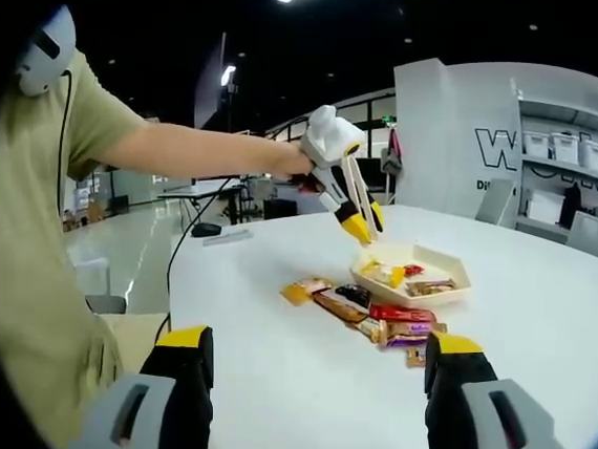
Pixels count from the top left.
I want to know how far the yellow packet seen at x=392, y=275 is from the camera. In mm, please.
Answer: 324
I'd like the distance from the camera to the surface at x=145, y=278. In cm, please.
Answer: 165.3
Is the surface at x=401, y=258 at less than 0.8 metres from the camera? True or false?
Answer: True.
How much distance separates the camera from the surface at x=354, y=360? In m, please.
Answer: 0.187
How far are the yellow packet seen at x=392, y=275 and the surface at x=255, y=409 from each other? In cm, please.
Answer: 27.8
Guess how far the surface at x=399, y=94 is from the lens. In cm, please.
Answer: 241.3
